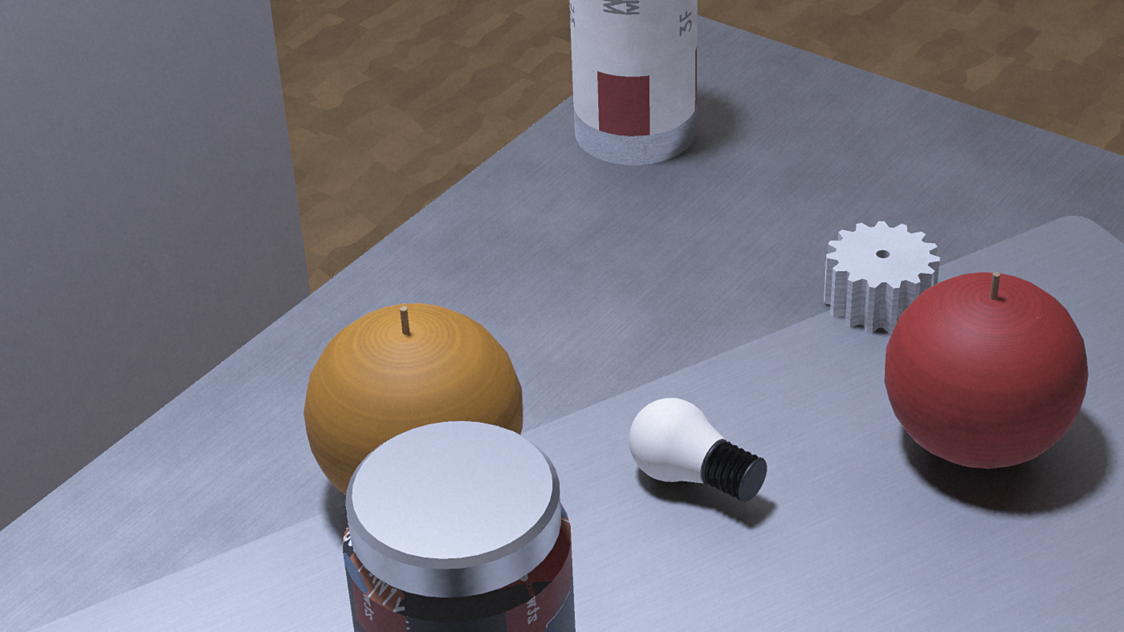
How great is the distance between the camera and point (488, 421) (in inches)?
27.59

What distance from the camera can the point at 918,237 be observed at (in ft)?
2.680

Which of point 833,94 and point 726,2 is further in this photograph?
point 726,2

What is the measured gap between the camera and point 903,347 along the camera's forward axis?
0.724 metres

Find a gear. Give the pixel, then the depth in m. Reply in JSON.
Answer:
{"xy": [877, 274], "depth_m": 0.799}

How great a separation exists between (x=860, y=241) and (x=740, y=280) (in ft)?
0.170

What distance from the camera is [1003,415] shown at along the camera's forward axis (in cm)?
70.5

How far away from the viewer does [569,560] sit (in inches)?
23.61

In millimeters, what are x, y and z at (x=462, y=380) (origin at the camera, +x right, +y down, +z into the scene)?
(-33, 21, 697)

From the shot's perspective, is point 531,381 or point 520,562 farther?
point 531,381

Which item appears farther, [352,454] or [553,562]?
[352,454]

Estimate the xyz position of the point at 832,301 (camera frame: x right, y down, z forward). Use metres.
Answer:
(0.105, -0.005, 0.812)

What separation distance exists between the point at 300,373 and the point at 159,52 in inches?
16.04

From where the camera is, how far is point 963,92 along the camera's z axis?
2.299m

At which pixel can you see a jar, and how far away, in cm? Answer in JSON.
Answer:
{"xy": [458, 535], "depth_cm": 57.5}

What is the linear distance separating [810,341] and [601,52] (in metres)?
0.159

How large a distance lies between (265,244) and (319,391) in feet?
1.956

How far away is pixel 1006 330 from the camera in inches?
27.83

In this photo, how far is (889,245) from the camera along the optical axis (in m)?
0.814
